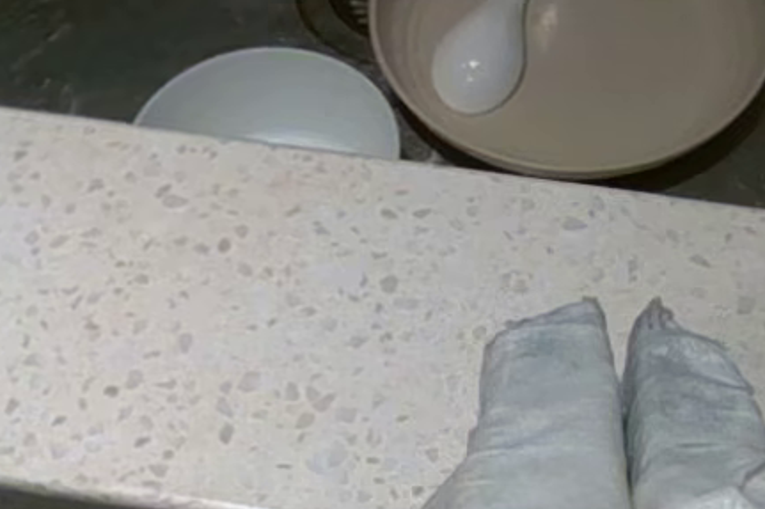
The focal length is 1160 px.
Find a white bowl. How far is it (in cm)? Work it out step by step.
Pixel: (293, 98)
Endpoints: (169, 81), (391, 110)
Size in the image = √((391 − 169)² + (110 − 81)²) = 224 px
True size ≈ 10.7 cm
Depth = focal length × true size / size in the image = 1160 × 10.7 / 224 = 55.4 cm
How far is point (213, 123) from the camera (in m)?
0.549
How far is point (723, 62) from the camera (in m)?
0.591
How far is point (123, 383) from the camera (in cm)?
27.2
